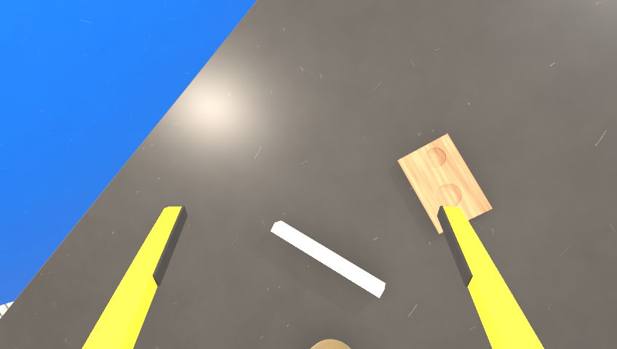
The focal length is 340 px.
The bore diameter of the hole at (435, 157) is 19mm.
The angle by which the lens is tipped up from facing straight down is 15°.
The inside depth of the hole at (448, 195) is 3mm.
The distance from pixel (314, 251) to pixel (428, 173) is 130mm.
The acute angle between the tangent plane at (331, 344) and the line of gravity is 10°.
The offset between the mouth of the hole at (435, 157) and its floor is 3mm.
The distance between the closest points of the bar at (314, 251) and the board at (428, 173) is 70mm.
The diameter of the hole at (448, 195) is 22mm.
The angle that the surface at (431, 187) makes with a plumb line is 90°.
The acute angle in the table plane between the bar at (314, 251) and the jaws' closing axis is 28°.
